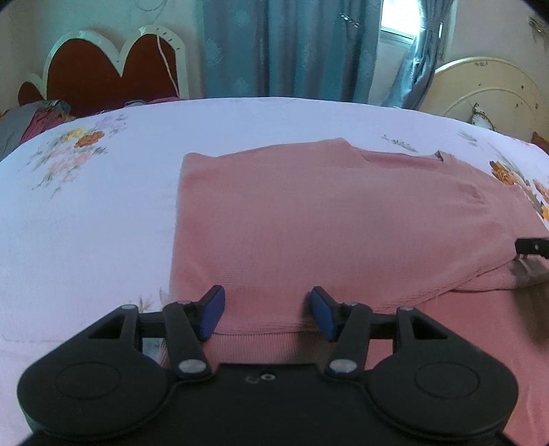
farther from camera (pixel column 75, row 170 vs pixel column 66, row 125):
pixel column 66, row 125
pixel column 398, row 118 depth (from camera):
41.9 cm
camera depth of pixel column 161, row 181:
25.1 cm
